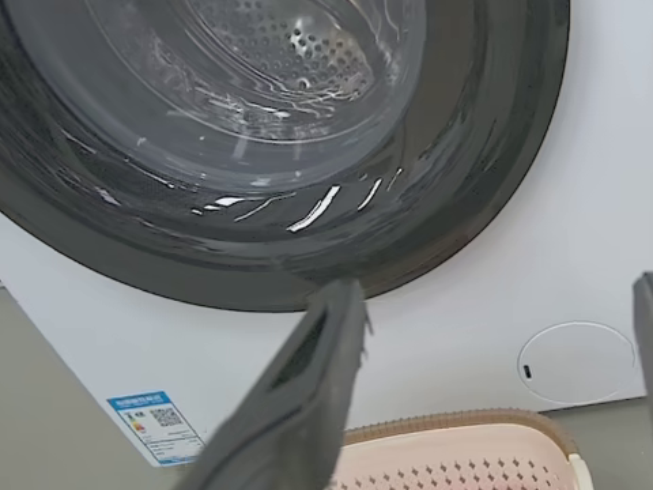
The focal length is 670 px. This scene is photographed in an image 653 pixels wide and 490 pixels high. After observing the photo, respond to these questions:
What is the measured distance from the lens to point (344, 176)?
1.816ft

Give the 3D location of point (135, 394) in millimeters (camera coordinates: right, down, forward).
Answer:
(-189, 152, 774)

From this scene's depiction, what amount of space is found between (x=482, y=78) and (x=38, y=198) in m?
0.37

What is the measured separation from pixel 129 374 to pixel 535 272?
426 mm

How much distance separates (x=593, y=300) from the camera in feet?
1.91

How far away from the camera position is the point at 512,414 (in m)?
0.54

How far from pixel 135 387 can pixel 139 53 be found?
35.8 cm

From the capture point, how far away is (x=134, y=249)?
0.62m

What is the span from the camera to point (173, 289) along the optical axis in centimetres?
63.4

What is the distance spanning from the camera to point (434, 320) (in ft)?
2.08

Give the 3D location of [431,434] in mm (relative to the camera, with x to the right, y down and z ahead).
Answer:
(90, 161, 580)

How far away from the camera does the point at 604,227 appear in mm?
534

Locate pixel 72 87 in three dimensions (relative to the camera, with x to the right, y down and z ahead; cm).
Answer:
(-19.6, -12.6, 58.1)

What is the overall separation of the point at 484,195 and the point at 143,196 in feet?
0.93

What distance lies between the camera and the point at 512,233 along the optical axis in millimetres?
556

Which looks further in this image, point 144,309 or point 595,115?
point 144,309

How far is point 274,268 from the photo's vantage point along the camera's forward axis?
601 millimetres

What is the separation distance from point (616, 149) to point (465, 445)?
0.911 feet

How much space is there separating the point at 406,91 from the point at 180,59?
18.9 centimetres
